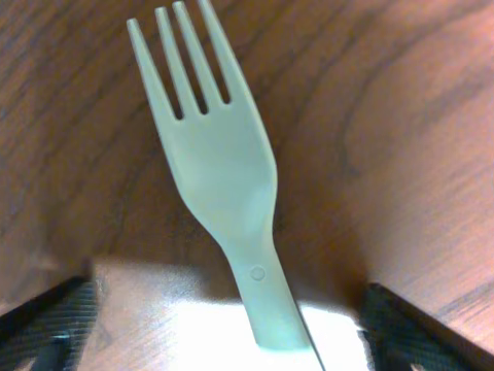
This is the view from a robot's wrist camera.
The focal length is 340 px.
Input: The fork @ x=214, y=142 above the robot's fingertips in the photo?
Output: Yes.
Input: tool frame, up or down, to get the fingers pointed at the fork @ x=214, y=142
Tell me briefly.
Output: Move the gripper up.
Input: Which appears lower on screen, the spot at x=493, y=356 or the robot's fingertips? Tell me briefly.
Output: In the picture, the spot at x=493, y=356 appears lower than the robot's fingertips.
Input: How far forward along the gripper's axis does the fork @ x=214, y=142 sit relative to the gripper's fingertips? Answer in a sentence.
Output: Along the tool axis, the fork @ x=214, y=142 sits beyond the tool tip by 11 millimeters.
